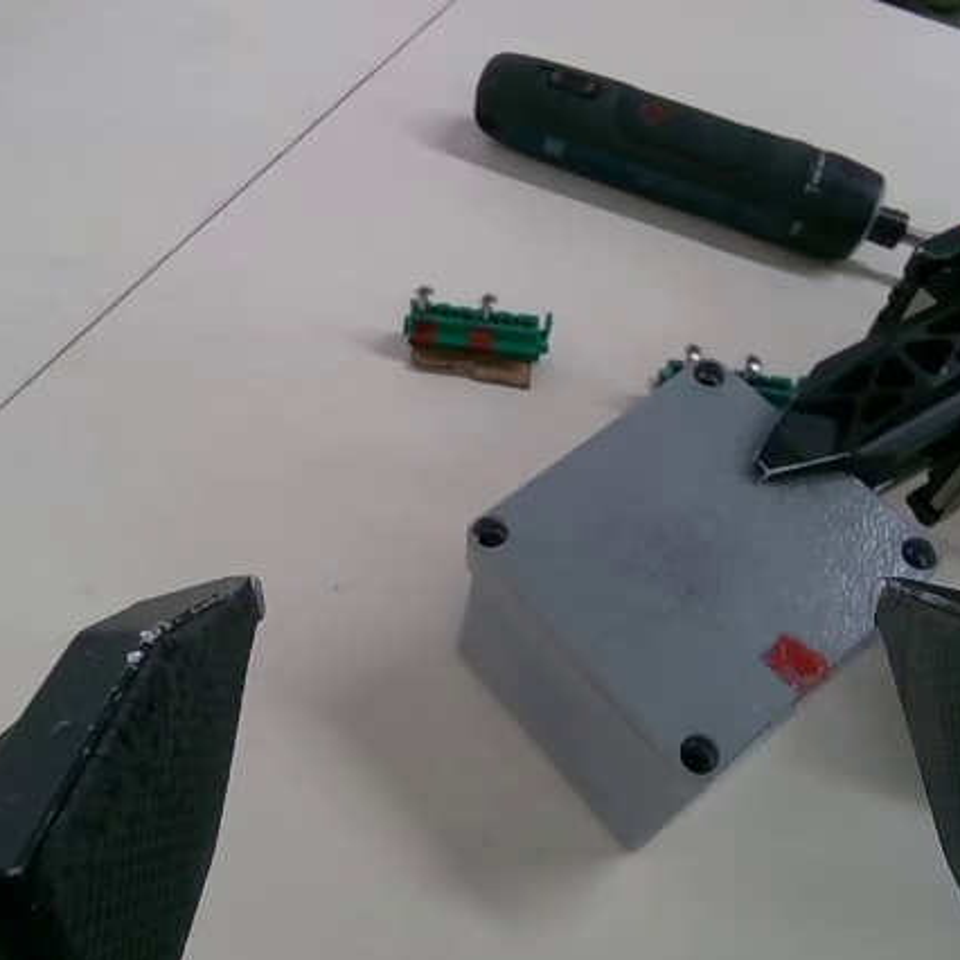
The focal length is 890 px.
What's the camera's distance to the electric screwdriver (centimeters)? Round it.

36 cm

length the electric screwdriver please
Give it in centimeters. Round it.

17 cm

